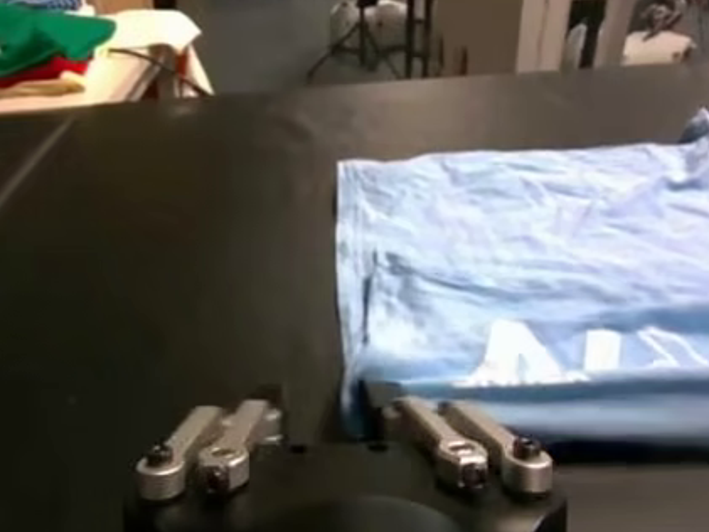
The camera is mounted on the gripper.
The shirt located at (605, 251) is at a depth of 0.35 m.
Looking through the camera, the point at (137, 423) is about 0.25 m away.
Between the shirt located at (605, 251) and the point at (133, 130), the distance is 0.45 m.
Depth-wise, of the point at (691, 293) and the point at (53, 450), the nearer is the point at (53, 450).
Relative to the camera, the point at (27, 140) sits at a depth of 0.54 m.
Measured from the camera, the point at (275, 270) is 0.35 m away.
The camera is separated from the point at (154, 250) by 0.37 m.
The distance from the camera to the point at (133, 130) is 0.55 m.
